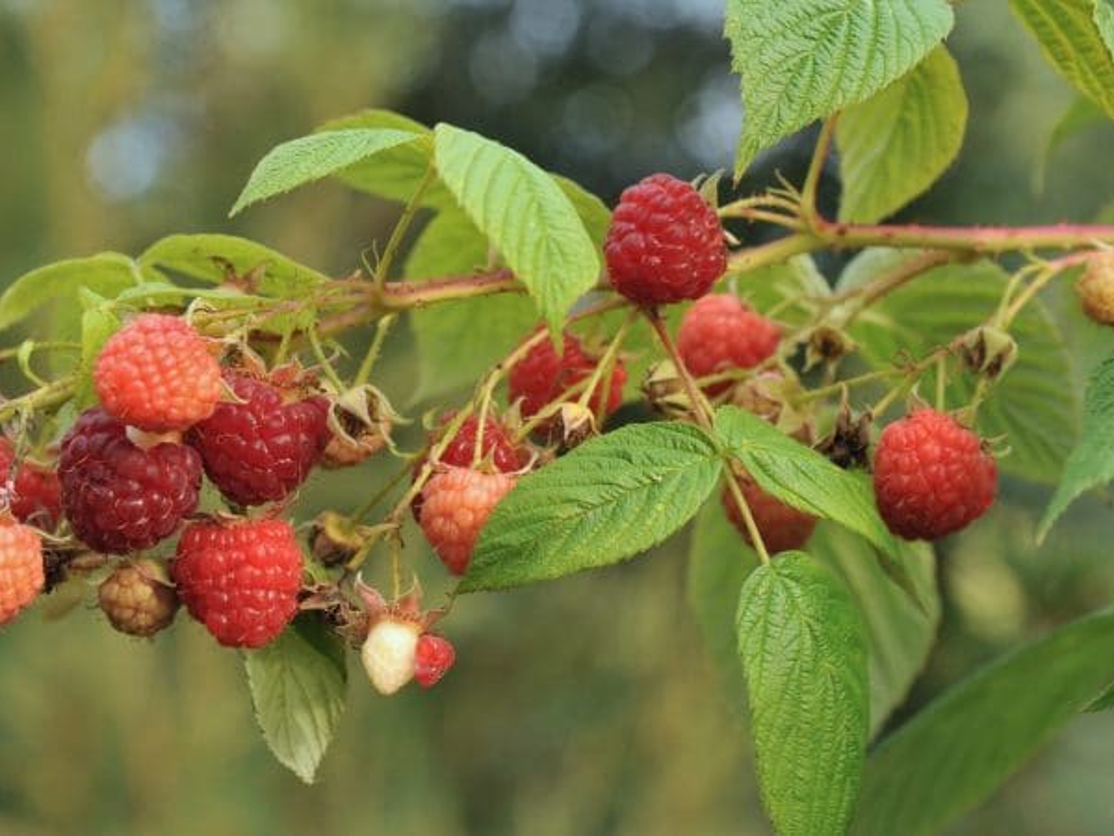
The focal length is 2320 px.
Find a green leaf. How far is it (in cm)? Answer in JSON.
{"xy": [596, 506], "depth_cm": 31.5}
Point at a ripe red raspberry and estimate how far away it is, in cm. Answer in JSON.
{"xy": [125, 485], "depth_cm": 31.8}
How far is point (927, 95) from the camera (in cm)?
39.7
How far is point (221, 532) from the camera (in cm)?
33.5
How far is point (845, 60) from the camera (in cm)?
31.7
